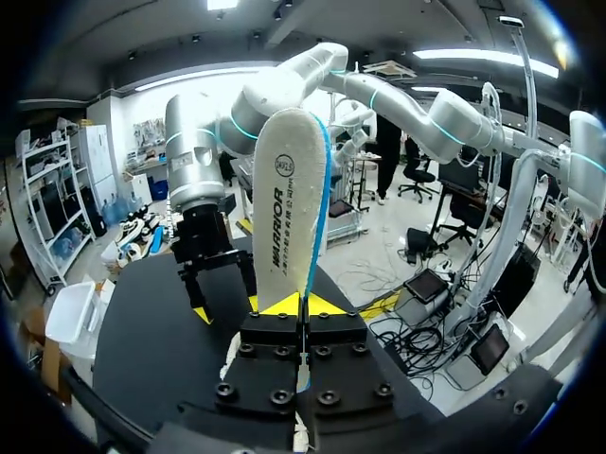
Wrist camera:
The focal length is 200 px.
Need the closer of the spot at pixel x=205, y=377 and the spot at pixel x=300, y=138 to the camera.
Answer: the spot at pixel x=300, y=138
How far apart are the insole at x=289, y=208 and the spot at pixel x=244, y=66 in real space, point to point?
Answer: roughly 4.8 m
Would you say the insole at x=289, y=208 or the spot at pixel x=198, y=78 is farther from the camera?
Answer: the spot at pixel x=198, y=78
